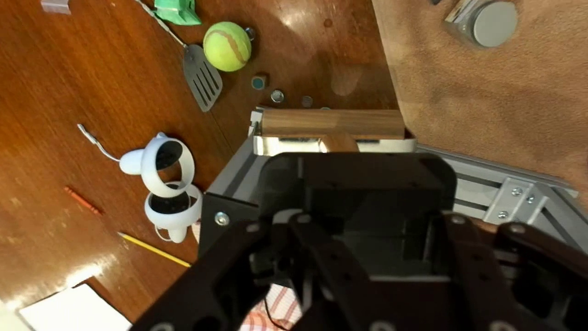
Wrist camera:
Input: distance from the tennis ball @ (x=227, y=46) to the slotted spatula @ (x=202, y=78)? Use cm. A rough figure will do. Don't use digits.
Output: eight centimetres
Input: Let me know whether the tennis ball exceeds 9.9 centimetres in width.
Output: no
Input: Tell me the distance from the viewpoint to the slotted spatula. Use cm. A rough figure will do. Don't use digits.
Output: fifty centimetres
